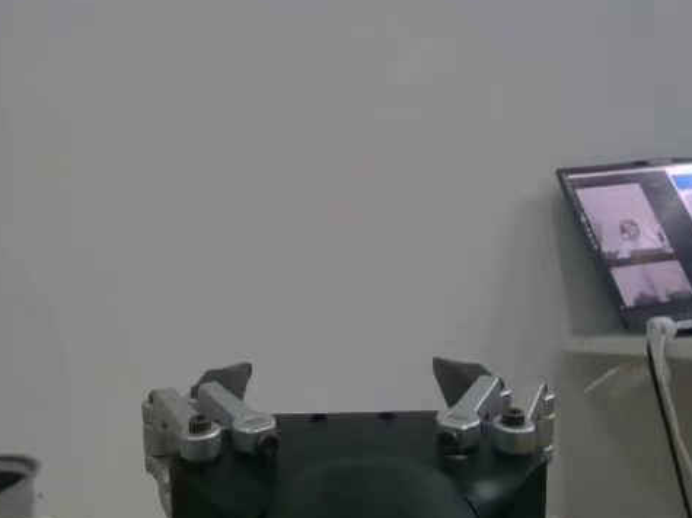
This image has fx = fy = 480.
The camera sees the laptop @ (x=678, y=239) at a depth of 737 millimetres.
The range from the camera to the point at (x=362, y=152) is 711 millimetres.
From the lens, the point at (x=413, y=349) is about 697 millimetres away.
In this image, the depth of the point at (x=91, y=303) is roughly 606 millimetres.
